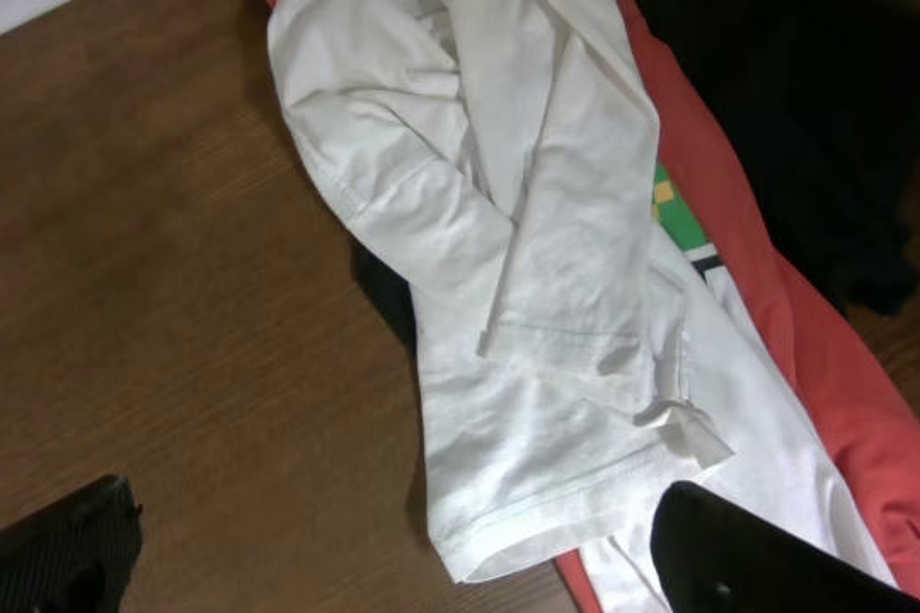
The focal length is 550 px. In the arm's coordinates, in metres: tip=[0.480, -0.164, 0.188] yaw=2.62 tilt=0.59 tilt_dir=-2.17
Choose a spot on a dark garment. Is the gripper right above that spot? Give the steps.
Dark garment: pixel (815, 74)
Spot straight below the gripper: (378, 430)
Gap right in the image: about 0.241 m
Gap up in the image: about 0.195 m
Image right, in the arm's axes = (cos(yaw), sin(yaw)) = (cos(2.62), sin(2.62)) = (-0.867, 0.498)
Image up, in the arm's axes = (-sin(yaw), cos(yaw)) = (-0.498, -0.867)
Move = gap right * image right + gap up * image up = 0.241 * (-0.867, 0.498) + 0.195 * (-0.498, -0.867) = (-0.306, -0.049) m
New position = tip + move = (0.480, -0.164) + (-0.306, -0.049) = (0.174, -0.213) m
Distance to move = sqrt((-0.306)^2 + (-0.049)^2) = 0.310 m
Lined up (within 0.02 m)? 0.310 >= 0.02, so no
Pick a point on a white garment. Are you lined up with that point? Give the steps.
White garment: pixel (471, 116)
Spot straight below the gripper: (378, 430)
Gap right in the image: about 0.043 m
Gap up in the image: about 0.152 m
Image right, in the arm's axes = (cos(yaw), sin(yaw)) = (cos(2.62), sin(2.62)) = (-0.867, 0.498)
Image up, in the arm's axes = (-sin(yaw), cos(yaw)) = (-0.498, -0.867)
Move = gap right * image right + gap up * image up = 0.043 * (-0.867, 0.498) + 0.152 * (-0.498, -0.867) = (-0.113, -0.110) m
New position = tip + move = (0.480, -0.164) + (-0.113, -0.110) = (0.367, -0.274) m
Distance to move = sqrt((-0.113)^2 + (-0.110)^2) = 0.158 m
Lined up (within 0.02 m)? 0.158 >= 0.02, so no
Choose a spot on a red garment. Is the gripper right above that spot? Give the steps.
Red garment: pixel (886, 453)
Spot straight below the gripper: (378, 430)
Gap right in the image: about 0.246 m
Gap up in the image: about -0.010 m
Image right, in the arm's axes = (cos(yaw), sin(yaw)) = (cos(2.62), sin(2.62)) = (-0.867, 0.498)
Image up, in the arm's axes = (-sin(yaw), cos(yaw)) = (-0.498, -0.867)
Move = gap right * image right + gap up * image up = 0.246 * (-0.867, 0.498) + (-0.010) * (-0.498, -0.867) = (-0.208, 0.131) m
New position = tip + move = (0.480, -0.164) + (-0.208, 0.131) = (0.272, -0.033) m
Distance to move = sqrt((-0.208)^2 + 0.131^2) = 0.246 m
Lined up (within 0.02 m)? 0.246 >= 0.02, so no
